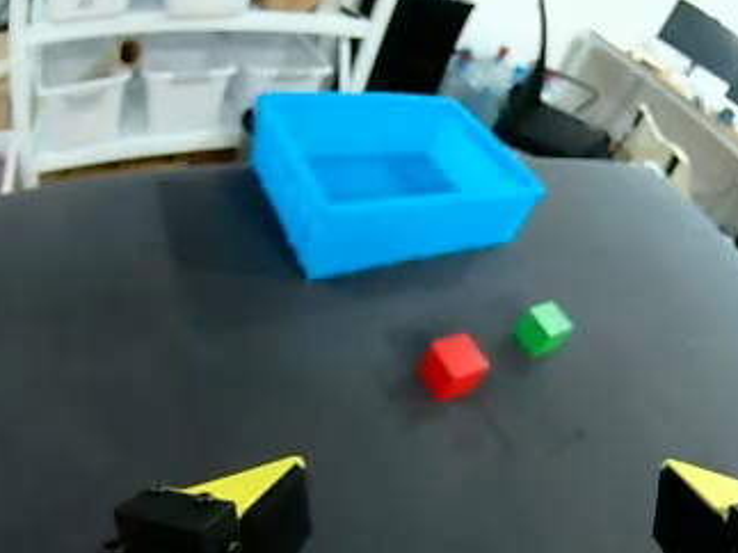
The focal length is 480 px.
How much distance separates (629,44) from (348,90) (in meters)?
2.085

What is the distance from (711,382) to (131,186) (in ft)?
1.968

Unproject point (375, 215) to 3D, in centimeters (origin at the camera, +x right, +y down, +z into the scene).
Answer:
(0.4, -4.3, 34.4)

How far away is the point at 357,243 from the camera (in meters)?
0.358

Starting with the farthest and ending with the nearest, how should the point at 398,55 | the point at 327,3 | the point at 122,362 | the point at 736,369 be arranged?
the point at 398,55, the point at 327,3, the point at 736,369, the point at 122,362

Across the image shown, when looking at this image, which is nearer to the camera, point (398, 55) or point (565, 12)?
point (398, 55)

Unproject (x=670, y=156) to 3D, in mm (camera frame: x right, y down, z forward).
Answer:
(990, -420, 1353)

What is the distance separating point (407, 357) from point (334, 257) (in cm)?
9.1

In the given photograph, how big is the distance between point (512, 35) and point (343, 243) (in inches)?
93.06

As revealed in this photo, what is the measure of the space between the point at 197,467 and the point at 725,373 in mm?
519

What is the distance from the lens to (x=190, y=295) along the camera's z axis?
326mm

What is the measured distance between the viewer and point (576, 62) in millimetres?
2518

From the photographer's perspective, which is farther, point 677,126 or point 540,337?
point 677,126

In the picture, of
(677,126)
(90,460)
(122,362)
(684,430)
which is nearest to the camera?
(90,460)

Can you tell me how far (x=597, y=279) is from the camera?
47.2cm

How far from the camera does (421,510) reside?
25.7 centimetres

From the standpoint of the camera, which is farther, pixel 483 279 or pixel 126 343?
pixel 483 279

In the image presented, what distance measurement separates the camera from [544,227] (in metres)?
0.515

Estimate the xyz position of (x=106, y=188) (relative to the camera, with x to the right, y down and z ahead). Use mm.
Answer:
(-236, -76, 376)

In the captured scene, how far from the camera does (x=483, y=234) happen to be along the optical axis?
43.2 cm

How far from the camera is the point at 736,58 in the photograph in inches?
83.29

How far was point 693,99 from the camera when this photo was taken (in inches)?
76.60

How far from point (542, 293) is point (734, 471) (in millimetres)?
258
